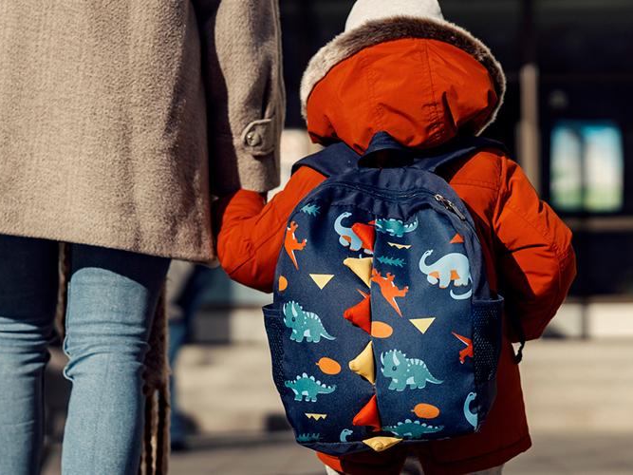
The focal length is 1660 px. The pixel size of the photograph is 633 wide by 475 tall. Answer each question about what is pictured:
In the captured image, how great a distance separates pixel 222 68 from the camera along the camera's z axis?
309 centimetres

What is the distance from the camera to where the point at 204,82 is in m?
3.13

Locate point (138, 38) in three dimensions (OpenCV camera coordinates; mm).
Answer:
(-318, -354, 2953)

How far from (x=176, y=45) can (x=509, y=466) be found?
4.07 m

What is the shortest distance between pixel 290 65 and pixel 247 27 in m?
10.1

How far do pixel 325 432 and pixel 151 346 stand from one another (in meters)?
0.49

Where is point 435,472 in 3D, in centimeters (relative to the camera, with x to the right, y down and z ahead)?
(21, 42, 299)

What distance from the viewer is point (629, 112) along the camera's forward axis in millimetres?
13202

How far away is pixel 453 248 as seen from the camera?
2.74m

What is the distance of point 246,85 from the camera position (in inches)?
122

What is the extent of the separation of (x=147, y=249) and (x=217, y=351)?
856cm

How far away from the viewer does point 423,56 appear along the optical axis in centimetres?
297

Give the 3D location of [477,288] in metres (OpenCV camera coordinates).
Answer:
(0.27, 0.08, 2.74)

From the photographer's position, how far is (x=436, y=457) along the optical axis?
2.96m

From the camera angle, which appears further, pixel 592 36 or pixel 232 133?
pixel 592 36

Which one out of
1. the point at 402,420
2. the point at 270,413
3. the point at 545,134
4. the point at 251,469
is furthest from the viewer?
the point at 545,134

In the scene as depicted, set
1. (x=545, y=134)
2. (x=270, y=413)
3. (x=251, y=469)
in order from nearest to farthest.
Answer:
(x=251, y=469), (x=270, y=413), (x=545, y=134)

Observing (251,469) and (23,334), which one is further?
(251,469)

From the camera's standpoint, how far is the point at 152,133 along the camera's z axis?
2.95 meters

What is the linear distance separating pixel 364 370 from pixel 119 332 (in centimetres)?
45

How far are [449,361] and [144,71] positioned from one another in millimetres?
755

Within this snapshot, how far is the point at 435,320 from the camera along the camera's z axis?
2.74 m

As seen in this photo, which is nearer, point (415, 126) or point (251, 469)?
point (415, 126)
